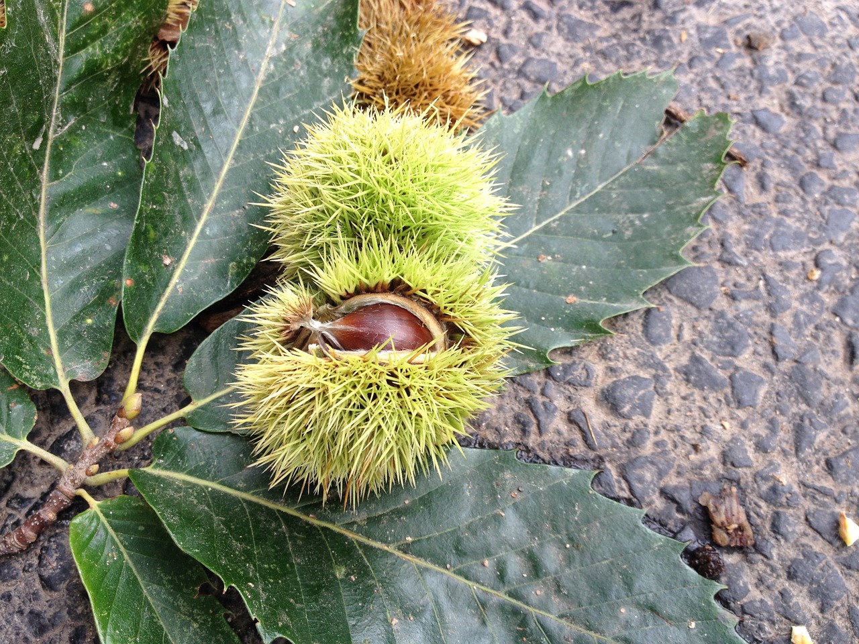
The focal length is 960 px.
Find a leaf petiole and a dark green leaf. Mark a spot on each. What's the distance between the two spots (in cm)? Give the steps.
Leaf petiole: at (170, 419), depth: about 23.4 cm
Dark green leaf: at (598, 202), depth: about 25.8 cm
Gap in the image plane: about 12.3 cm
Depth gap = 25.8 - 23.4 = 2.4 cm
Distance = sqrt(gap in the image plane^2 + depth gap^2) = sqrt(12.3^2 + 2.4^2) = 12.5 cm
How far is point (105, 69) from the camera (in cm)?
24.2
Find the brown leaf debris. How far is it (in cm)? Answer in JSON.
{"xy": [727, 518], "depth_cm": 24.3}
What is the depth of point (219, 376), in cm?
23.7
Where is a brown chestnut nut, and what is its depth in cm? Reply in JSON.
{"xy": [374, 327], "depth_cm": 21.0}
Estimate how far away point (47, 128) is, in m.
0.237
